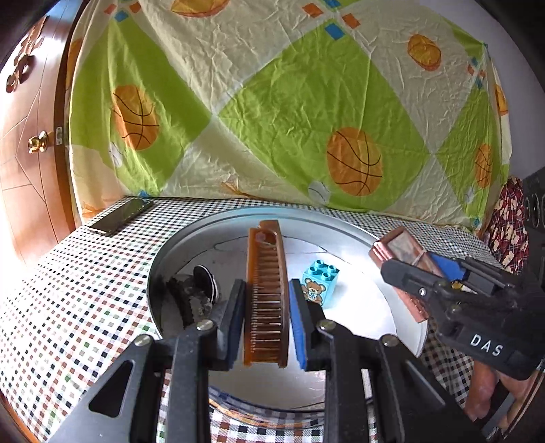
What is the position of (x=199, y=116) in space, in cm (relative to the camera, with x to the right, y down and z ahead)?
(-14.3, -25.0, 38.0)

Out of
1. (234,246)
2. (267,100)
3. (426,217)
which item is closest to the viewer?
(234,246)

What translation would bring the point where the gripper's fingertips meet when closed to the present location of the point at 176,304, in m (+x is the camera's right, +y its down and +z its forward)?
(-0.084, 0.033, 0.044)

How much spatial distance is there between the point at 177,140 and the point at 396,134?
50.2cm

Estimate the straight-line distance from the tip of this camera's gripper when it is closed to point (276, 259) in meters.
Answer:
0.019

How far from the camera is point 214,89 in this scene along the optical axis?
34.3 cm

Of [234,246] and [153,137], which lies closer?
[234,246]

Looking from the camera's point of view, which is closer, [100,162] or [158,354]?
[158,354]

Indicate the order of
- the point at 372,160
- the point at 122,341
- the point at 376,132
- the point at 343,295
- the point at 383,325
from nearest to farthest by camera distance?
the point at 122,341 → the point at 383,325 → the point at 343,295 → the point at 376,132 → the point at 372,160

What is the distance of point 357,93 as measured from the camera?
1.114 ft

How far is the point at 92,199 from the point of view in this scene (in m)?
0.425

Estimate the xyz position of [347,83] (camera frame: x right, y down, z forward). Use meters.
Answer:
(0.170, -0.313, 0.331)

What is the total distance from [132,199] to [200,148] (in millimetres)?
210

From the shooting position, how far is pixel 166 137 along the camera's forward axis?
0.388 metres

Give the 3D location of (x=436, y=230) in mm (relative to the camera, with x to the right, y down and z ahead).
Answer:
(504, -7, 465)

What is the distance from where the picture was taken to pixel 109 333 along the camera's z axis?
14.9 centimetres

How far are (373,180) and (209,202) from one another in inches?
15.37

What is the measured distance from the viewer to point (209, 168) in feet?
1.440

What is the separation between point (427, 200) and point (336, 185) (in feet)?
0.989

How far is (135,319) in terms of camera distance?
0.571 feet

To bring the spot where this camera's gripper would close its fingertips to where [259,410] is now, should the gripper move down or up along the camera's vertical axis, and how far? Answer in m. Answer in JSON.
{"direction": "down", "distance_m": 0.055}

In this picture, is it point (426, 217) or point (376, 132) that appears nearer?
point (376, 132)

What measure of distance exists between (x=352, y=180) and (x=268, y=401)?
17.82 inches

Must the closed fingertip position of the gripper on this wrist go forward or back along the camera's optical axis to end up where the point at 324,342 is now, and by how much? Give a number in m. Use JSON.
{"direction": "back", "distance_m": 0.059}

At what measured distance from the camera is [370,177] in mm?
437

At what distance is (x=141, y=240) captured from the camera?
302 millimetres

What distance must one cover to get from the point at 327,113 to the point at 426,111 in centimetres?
28.8
